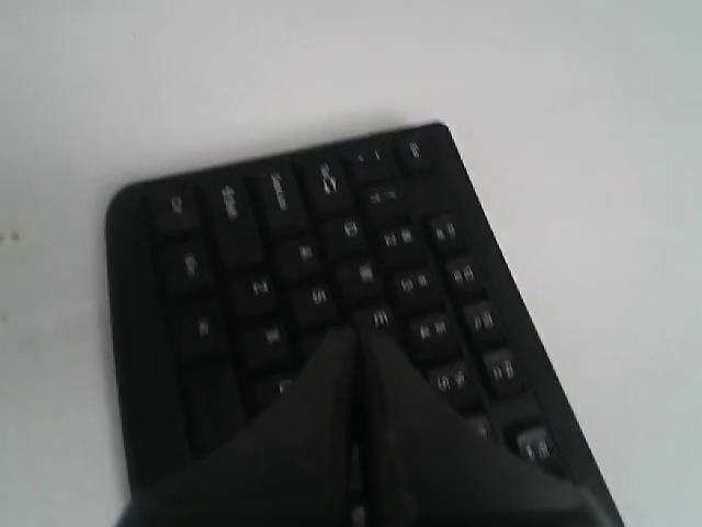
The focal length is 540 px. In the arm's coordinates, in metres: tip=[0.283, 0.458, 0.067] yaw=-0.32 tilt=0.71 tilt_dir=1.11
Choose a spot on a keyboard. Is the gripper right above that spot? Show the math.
Keyboard: at (237, 260)
Where the gripper would land: (321, 410)
Offset right in the image ≈ -0.033 m
Offset up in the image ≈ 0.049 m
Image right, in the arm's axes = (cos(yaw), sin(yaw)) = (cos(-0.32), sin(-0.32)) = (0.949, -0.315)
Image up, in the arm's axes = (-sin(yaw), cos(yaw)) = (0.315, 0.949)
Move = offset right × image right + offset up × image up = -0.033 × (0.949, -0.315) + 0.049 × (0.315, 0.949) = (-0.016, 0.057) m
Target = tip + move = (0.283, 0.458) + (-0.016, 0.057) = (0.267, 0.515) m
Length of the move = √((-0.016)² + 0.057²) = 0.059 m
Lined up (within 0.02 m)? 0.059 ≥ 0.02, so no
